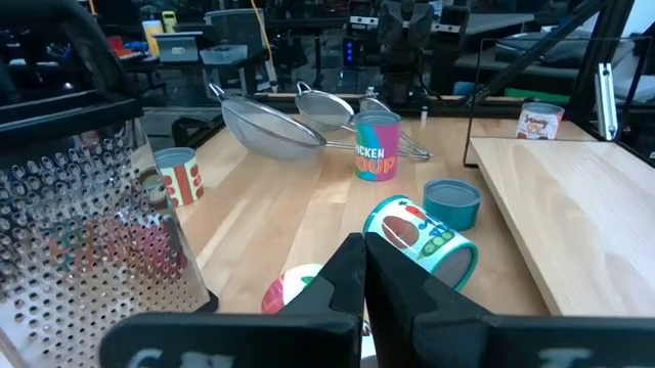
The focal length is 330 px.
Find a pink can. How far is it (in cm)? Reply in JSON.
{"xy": [378, 146], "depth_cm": 45.0}
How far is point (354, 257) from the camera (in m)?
0.084
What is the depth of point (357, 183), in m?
0.475
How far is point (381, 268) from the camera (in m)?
0.079
